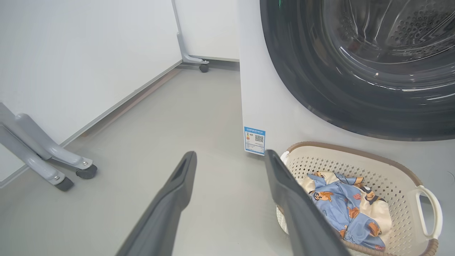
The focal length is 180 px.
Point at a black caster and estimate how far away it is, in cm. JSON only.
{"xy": [86, 173], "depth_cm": 58.0}
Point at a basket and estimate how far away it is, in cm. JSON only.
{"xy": [308, 157], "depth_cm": 47.4}
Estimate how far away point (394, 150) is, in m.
0.383
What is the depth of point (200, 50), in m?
1.073
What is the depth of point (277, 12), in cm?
29.3
